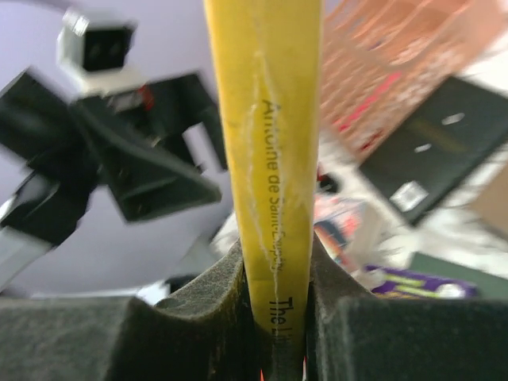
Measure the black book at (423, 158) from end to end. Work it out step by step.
Physical size ~ 20.4 cm
Endpoints: (385, 195), (494, 93)
Size in pixels = sqrt((494 - 385)**2 + (195 - 93)**2) = 149 px
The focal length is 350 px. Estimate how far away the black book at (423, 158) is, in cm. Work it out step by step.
Depth = focal length * physical size / size in pixels = 350 * 20.4 / 149 = 47.9 cm
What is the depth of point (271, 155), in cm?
6.1
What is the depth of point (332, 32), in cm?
44.7
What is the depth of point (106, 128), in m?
0.24
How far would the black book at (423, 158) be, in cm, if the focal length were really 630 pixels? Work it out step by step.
Depth = focal length * physical size / size in pixels = 630 * 20.4 / 149 = 86.3 cm
